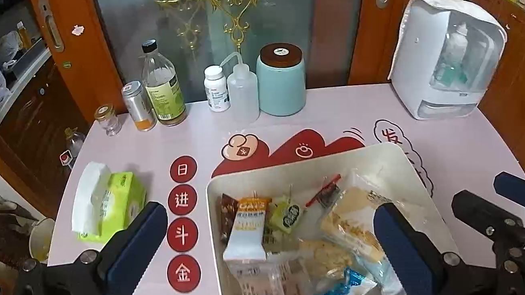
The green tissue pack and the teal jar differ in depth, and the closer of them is the green tissue pack.
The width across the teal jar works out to 9.6 cm.
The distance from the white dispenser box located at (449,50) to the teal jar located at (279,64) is 38.1 cm.
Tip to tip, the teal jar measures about 15.7 cm.
